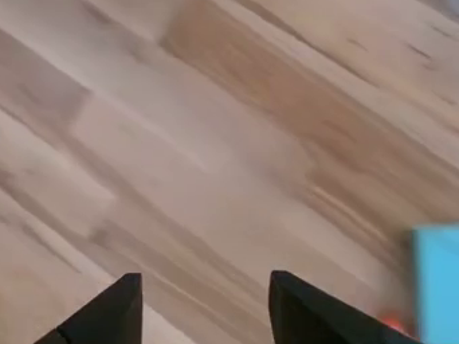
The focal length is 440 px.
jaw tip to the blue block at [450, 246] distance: 0.167 meters.
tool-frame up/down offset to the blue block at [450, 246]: Down: 0.035 meters.
